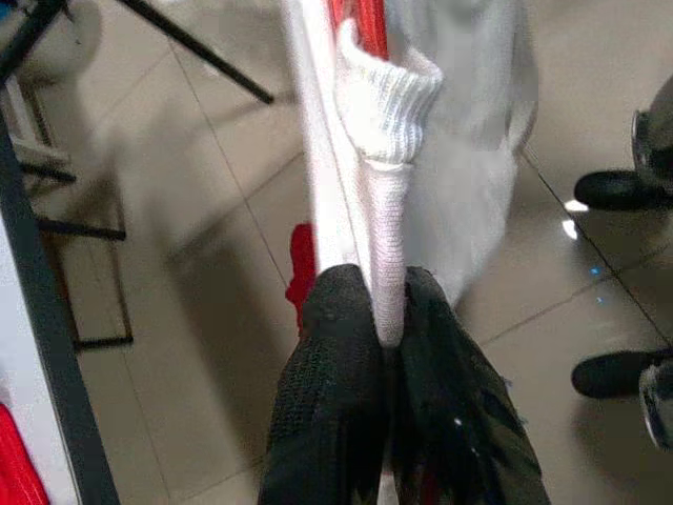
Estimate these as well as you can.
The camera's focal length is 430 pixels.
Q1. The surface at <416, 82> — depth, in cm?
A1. approx. 6.1 centimetres

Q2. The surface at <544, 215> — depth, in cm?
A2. approx. 74.3 centimetres

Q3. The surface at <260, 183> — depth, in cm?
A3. approx. 100.0 centimetres

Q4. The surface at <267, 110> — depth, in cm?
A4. approx. 100.2 centimetres

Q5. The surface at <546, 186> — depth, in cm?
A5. approx. 74.2 centimetres

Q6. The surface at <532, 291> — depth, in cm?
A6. approx. 74.7 centimetres

